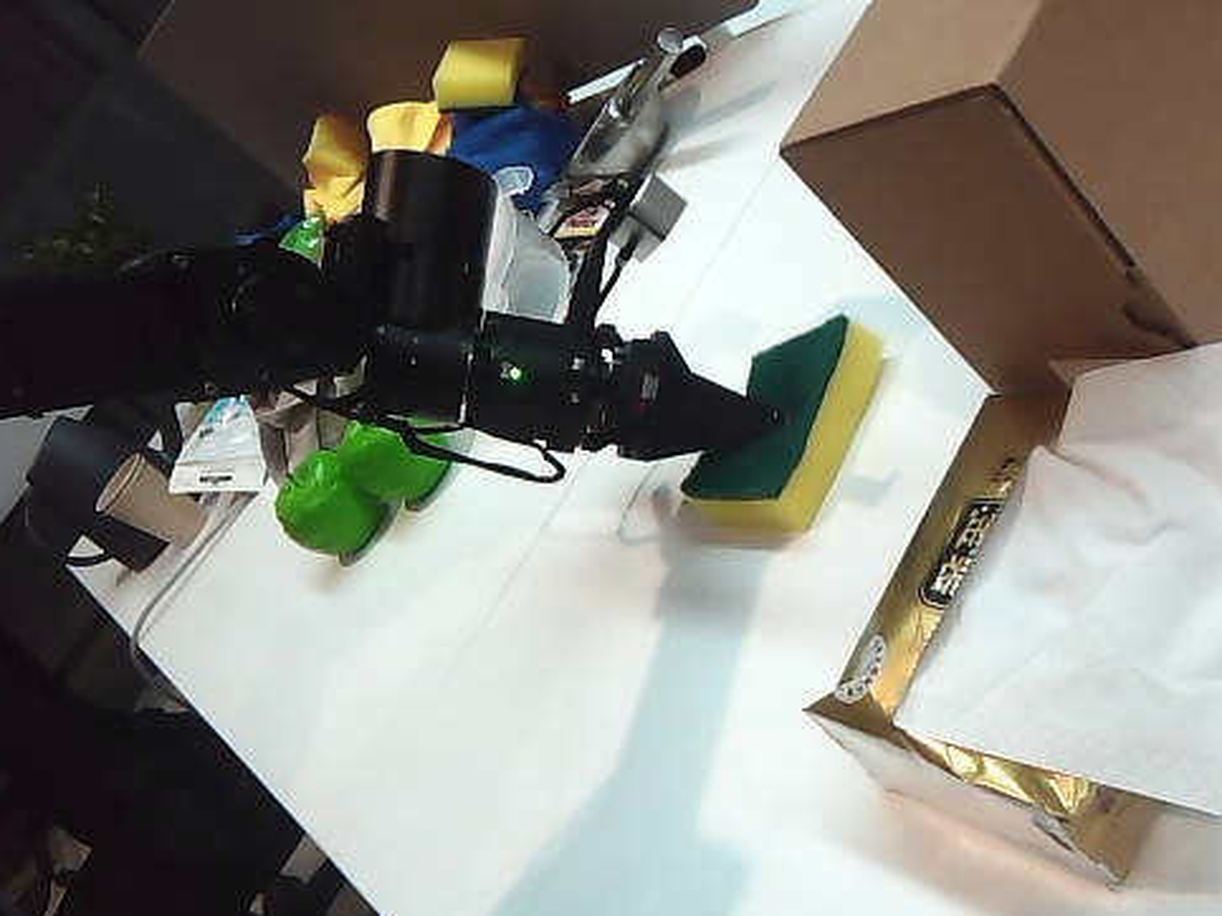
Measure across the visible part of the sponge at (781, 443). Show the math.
Physical size: about 10.9 cm
Endpoints: (735, 525), (850, 323)
Apparent size = sqrt((850 - 735)^2 + (525 - 323)^2) = 232 px
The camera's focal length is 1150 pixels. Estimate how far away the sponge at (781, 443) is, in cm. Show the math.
Distance from the camera = focal length * physical size / apparent size = 1150 * 10.9 / 232 = 54.0 cm
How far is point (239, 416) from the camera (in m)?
1.292
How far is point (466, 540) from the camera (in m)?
0.794
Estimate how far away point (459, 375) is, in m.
0.517
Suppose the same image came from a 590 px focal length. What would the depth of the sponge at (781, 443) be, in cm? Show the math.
Distance from the camera = focal length * physical size / apparent size = 590 * 10.9 / 232 = 27.7 cm
